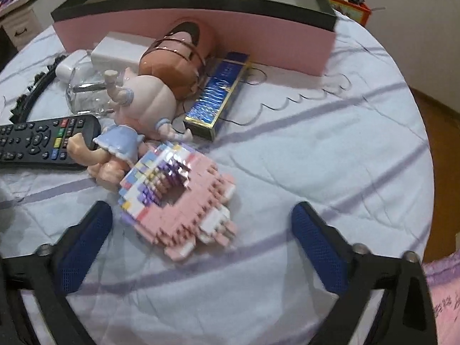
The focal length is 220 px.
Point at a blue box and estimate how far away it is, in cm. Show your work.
Position in the image: (217, 94)
Edges: (203, 86), (231, 101)
Size in the image = sqrt((231 - 203)^2 + (101 - 86)^2) = 32 px
Physical size: about 2.2 cm
Depth = focal length * physical size / size in the image = 220 * 2.2 / 32 = 15.1 cm
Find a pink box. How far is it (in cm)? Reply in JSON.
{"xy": [240, 30], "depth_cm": 15.3}
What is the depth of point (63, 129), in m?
0.14
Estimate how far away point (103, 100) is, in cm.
15.8
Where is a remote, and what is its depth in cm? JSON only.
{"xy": [38, 140], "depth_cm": 13.4}
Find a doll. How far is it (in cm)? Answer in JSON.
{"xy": [130, 126], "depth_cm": 12.7}
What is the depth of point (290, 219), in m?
0.11
